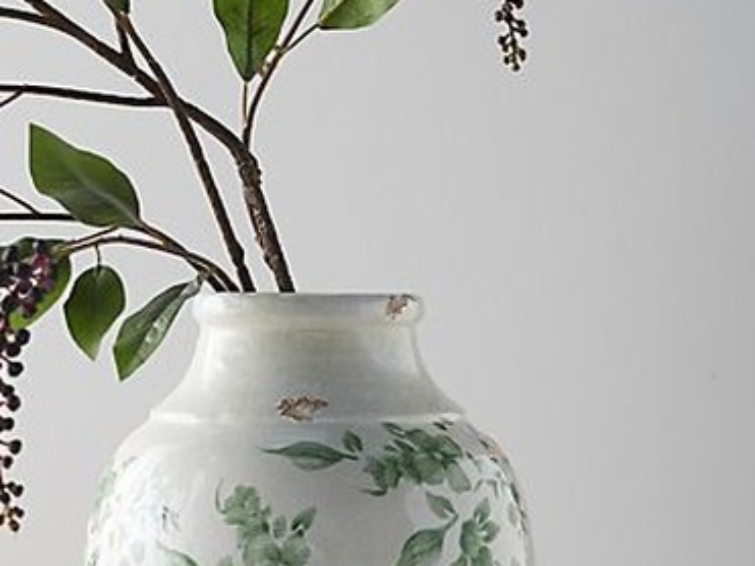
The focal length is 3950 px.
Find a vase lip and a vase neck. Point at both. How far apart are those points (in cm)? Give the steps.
Vase lip: at (308, 308), depth ≈ 225.7 cm
Vase neck: at (308, 359), depth ≈ 225.4 cm
Offset in the image plane ≈ 2.8 cm
Depth offset = 225.7 - 225.4 = 0.3 cm
Straight-line distance = sqrt(offset in the image plane^2 + depth offset^2) = sqrt(2.8^2 + 0.3^2) = 2.8 cm
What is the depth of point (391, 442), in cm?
221.6
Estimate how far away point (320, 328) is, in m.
2.259
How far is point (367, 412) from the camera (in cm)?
223.5
